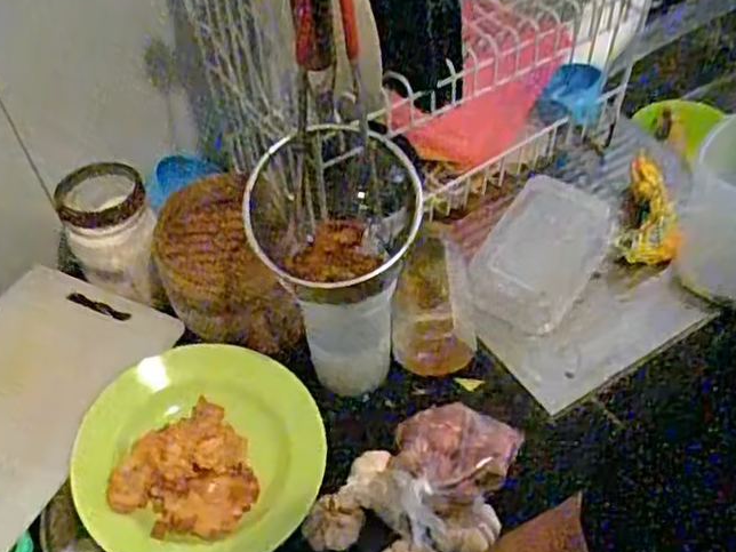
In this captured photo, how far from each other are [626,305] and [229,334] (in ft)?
1.395

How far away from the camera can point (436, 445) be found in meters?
0.665

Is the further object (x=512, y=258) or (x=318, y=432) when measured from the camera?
(x=512, y=258)

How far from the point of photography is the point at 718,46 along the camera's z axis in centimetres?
109.9

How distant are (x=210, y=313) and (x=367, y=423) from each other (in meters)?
0.198

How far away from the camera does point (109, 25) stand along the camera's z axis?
0.794 metres

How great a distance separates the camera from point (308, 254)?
2.144 ft

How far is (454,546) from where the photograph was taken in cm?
65.0

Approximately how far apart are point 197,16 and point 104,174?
0.183 meters

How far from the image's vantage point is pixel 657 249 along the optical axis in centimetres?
85.5

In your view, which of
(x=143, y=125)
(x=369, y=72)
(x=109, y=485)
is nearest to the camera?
(x=109, y=485)

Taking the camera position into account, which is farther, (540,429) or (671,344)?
(671,344)

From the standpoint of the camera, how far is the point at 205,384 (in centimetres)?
70.5

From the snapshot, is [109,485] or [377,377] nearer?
[109,485]

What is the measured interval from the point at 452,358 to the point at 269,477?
22.2 centimetres

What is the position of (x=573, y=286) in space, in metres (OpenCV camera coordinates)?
(0.224, 0.013, 0.854)

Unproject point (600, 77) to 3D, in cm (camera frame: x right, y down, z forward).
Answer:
(28.6, -24.3, 97.7)

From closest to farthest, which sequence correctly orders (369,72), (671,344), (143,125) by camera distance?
(369,72) → (671,344) → (143,125)

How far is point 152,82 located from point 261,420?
0.398 metres

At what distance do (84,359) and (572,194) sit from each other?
0.569 m

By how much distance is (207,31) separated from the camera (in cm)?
77.9

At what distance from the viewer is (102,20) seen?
791mm

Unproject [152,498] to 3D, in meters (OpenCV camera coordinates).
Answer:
(-0.186, 0.193, 0.648)
